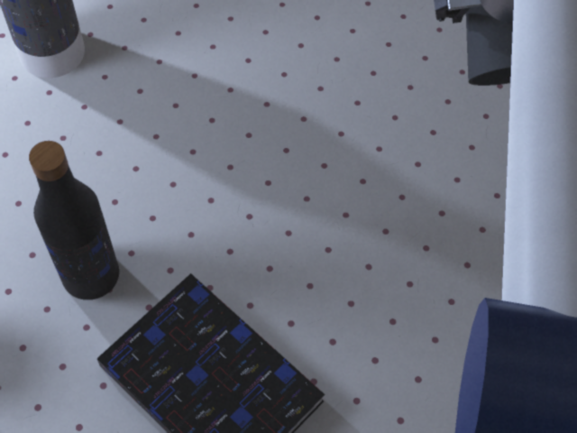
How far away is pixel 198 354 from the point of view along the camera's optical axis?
1.01 meters

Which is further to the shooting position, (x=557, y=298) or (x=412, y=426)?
(x=412, y=426)

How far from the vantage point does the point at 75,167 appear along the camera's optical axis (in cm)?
113.1

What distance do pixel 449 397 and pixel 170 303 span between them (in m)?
0.29

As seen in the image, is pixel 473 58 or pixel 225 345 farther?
pixel 225 345

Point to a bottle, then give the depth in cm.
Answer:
(72, 225), 92.8 cm

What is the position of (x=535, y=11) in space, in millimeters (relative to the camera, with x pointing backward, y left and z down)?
(-531, -126, -105)

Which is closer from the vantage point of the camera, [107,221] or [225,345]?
[225,345]

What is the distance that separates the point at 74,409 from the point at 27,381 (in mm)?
56

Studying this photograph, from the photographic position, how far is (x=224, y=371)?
1.00 metres

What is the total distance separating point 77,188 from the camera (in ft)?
3.00

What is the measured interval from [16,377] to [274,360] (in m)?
0.25

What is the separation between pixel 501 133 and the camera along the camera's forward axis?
3.800ft

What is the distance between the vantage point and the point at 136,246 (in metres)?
1.09

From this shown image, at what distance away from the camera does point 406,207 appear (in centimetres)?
111.1

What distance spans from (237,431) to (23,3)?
0.49 metres

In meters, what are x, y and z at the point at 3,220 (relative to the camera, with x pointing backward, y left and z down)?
(-1.099, 0.303, 0.004)

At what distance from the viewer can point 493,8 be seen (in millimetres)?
813
